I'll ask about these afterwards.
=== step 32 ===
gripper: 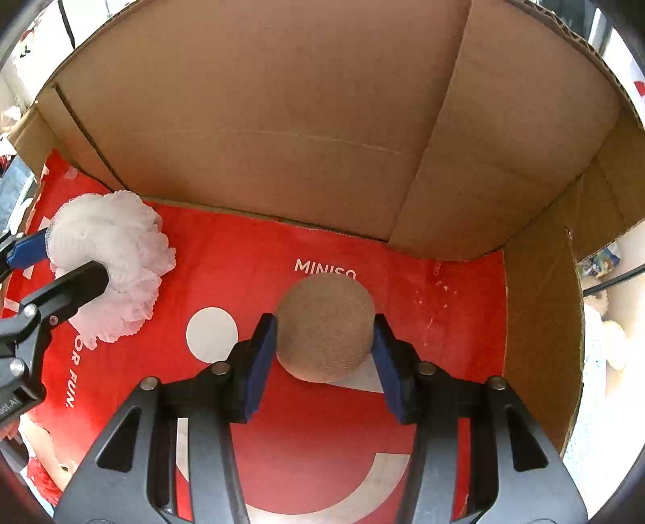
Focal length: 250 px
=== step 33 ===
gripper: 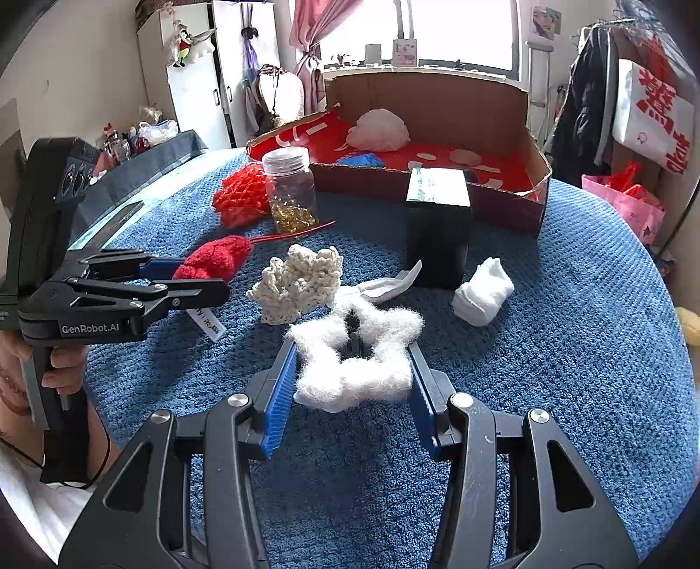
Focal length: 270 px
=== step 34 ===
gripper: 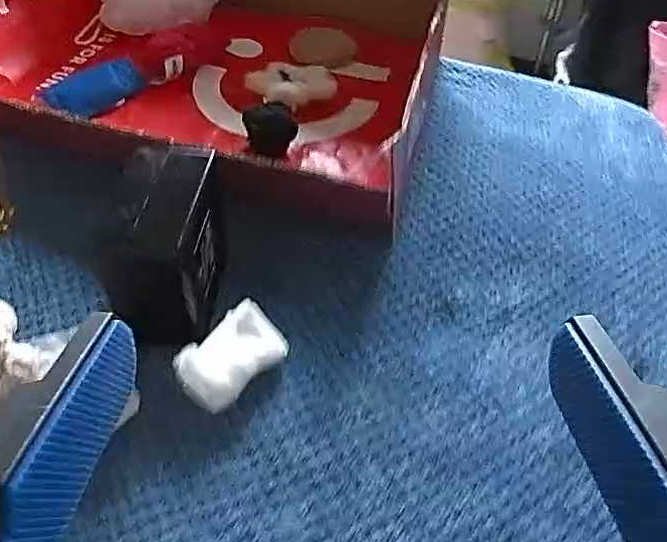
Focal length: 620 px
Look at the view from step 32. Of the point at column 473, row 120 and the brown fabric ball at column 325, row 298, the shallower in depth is the point at column 473, row 120.
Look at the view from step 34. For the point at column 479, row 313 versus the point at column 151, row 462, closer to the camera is the point at column 151, row 462.
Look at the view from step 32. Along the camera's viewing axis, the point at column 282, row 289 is 13.7 centimeters out.
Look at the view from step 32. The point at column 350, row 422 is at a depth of 11.0 centimeters.
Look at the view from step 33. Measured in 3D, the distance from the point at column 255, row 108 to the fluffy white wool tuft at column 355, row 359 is 202.5 centimeters.
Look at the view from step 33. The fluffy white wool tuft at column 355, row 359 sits 10.8 centimeters from the camera.
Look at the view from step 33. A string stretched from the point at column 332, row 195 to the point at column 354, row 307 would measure 20.2 centimeters.
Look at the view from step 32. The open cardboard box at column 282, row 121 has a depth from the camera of 8.7 centimeters.
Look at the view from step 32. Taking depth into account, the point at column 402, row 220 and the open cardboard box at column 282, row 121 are 7.7 centimeters apart.
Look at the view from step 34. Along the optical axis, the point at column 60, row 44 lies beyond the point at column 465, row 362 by 16.7 centimeters.
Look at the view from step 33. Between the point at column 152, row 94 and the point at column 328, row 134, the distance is 180.9 centimeters.
